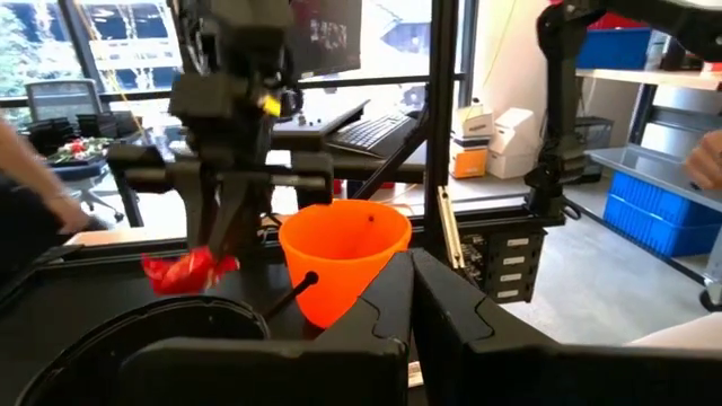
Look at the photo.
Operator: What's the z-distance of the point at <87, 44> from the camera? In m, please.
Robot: 2.752 meters
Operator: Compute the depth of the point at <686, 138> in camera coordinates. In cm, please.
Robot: 216.1 centimeters
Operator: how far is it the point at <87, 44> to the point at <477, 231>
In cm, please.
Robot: 334.7 centimeters
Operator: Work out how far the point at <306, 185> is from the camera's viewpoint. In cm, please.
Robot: 31.3 centimeters
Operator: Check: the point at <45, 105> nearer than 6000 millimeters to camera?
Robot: yes
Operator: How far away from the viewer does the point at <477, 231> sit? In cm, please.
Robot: 72.9 centimeters
